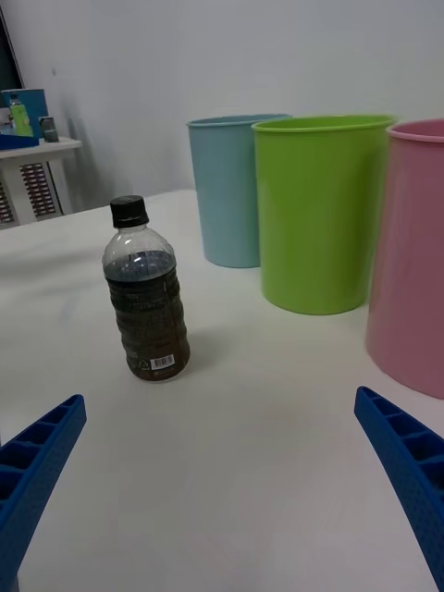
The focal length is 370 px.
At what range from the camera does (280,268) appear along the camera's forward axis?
1.522 feet

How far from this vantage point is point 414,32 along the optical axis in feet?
1.563

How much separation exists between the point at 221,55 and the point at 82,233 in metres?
0.501

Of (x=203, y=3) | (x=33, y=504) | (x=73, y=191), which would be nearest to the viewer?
(x=33, y=504)

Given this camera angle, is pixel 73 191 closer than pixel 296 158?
No

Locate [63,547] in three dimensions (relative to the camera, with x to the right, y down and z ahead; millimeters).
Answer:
(-105, 169, 244)

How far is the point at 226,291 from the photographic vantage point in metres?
0.540

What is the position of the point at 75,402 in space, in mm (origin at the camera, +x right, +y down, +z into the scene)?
(-54, 39, 136)

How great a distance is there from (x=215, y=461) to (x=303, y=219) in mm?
269

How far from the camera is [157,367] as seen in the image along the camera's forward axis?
14.52 inches

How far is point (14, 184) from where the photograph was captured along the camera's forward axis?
5.035ft

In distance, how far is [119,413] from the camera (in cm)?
34.6

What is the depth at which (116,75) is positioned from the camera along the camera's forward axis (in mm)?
1283

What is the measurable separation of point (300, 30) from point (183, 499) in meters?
0.719

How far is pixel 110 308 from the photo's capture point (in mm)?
520

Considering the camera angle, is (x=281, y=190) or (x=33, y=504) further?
(x=281, y=190)

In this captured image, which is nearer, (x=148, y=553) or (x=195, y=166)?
(x=148, y=553)

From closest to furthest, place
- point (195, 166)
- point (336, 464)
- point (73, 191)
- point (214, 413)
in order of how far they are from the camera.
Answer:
1. point (336, 464)
2. point (214, 413)
3. point (195, 166)
4. point (73, 191)

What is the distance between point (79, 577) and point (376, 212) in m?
0.430

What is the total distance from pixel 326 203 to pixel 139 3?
100.7 cm

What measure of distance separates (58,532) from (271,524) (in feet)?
0.488

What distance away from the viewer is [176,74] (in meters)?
0.971

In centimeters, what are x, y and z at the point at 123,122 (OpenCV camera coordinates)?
(-35.9, -66.8, 136.8)
